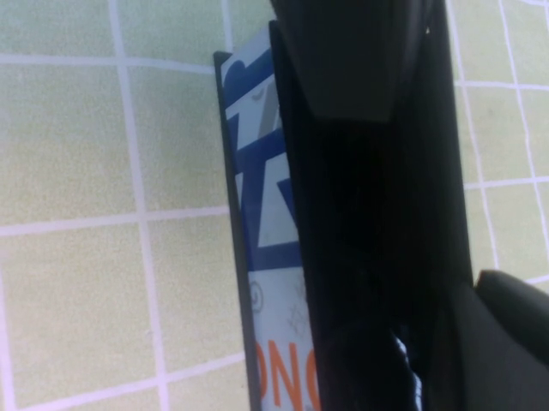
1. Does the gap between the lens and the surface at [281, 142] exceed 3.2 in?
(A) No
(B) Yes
B
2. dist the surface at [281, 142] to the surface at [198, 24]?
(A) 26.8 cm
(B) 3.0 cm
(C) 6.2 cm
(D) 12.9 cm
C
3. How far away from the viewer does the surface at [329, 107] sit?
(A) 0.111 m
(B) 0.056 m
A
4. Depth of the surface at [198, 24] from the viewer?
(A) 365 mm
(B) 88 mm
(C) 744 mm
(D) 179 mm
D
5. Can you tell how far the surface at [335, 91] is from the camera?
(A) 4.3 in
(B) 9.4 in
A
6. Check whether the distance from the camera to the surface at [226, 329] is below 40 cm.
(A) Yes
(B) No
A
